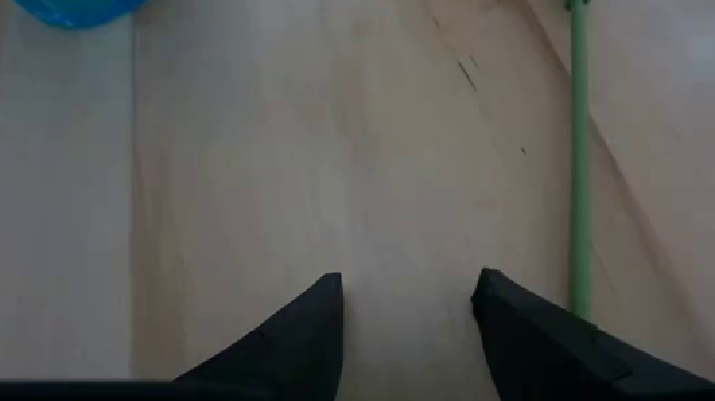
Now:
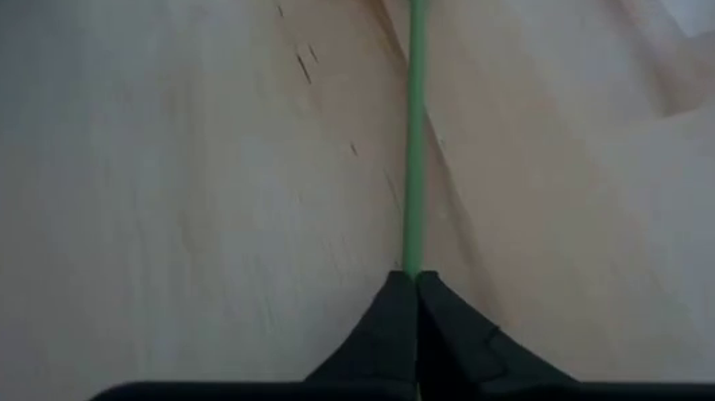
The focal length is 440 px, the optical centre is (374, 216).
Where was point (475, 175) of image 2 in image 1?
[648, 176]
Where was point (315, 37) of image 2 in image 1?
[474, 46]
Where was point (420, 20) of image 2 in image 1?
[575, 30]
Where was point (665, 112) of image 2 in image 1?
out of view
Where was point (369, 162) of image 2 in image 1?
[540, 162]
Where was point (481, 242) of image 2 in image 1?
[663, 241]
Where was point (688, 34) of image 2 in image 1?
out of view
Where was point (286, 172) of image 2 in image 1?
[459, 171]
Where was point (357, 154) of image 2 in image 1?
[527, 154]
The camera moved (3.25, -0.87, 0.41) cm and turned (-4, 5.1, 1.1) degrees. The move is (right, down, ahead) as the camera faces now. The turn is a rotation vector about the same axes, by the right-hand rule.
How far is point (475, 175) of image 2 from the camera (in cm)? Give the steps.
In image 1: (648, 176)
Lens distortion: small
Corrected for the turn = (648, 176) rotated by (4, -5.1, -1.1) degrees = (597, 143)
Disparity in x = 597 − 475 = 122 px
Pixels from centre = 597 − 374 = 223 px
Depth = (focal length × move right − pixels from centre × move ahead) ÷ disparity = (440 × 3.25 − 223 × 0.41) ÷ 122 = (1430 − 91.43) ÷ 122 = 1338.57 ÷ 122 = 11.0 cm
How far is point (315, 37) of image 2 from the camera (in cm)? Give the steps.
In image 1: (474, 46)
Lens distortion: small
Corrected for the turn = (474, 46) rotated by (4, -5.1, -1.1) degrees = (432, 11)
Disparity in x = 432 − 315 = 117 px
Pixels from centre = 432 − 374 = 58 px
Depth = (focal length × move right − pixels from centre × move ahead) ÷ disparity = (440 × 3.25 − 58 × 0.41) ÷ 117 = (1430 − 23.78) ÷ 117 = 1406.22 ÷ 117 = 12.0 cm
